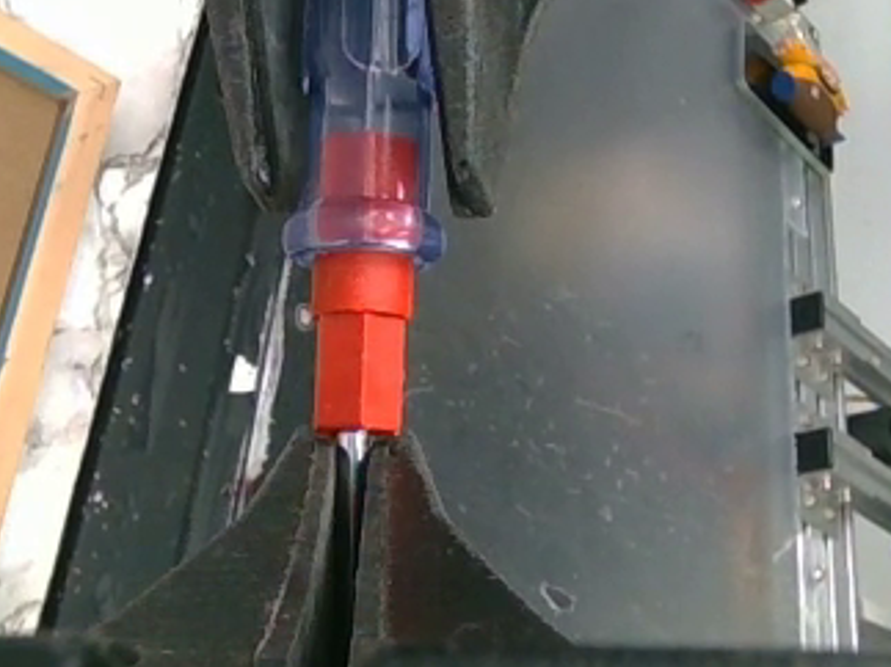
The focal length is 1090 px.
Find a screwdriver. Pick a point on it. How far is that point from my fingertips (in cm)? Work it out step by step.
Where the fingertips would meet: pixel (357, 454), depth ~ 14.9 cm
Screwdriver: pixel (362, 232), depth ~ 13.0 cm
Ahead = object depth - fingertip depth = 13.0 - 14.9 = -1.9 cm
Right of the fingertips ~ 0.1 cm
Down from the fingertips ~ -2.9 cm
Straight-line distance = sqrt(ahead**2 + right**2 + down**2) = sqrt((-1.9)**2 + 0.1**2 + (-2.9)**2) = 3.5 cm
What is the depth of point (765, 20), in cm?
91.6
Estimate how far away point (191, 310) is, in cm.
43.3
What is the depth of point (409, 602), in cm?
8.6
